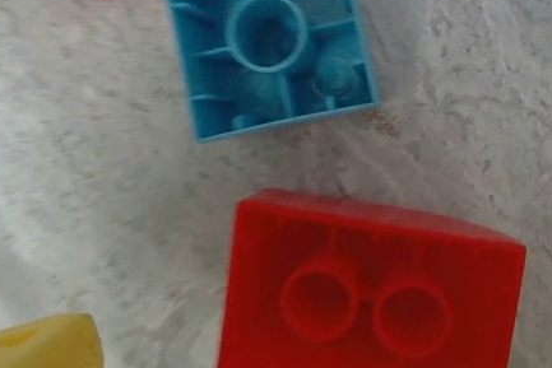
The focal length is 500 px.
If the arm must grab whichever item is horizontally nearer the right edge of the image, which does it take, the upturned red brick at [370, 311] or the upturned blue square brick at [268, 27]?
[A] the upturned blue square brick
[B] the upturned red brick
[B] the upturned red brick
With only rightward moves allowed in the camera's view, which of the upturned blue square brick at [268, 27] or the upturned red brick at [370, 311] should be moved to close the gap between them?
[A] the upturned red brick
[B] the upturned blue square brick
[B] the upturned blue square brick
